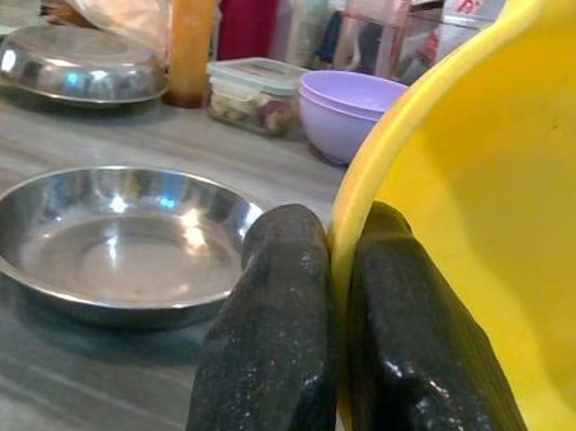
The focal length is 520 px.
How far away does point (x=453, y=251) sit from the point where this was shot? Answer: 126 millimeters
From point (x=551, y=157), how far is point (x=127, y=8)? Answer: 604 millimeters
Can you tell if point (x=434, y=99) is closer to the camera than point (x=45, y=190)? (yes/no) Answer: yes
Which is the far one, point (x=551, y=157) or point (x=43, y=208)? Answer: point (x=43, y=208)
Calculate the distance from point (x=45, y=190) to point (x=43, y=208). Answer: 12 millimeters
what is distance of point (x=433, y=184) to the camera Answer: 119 millimeters
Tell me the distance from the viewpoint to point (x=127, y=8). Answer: 619 millimeters
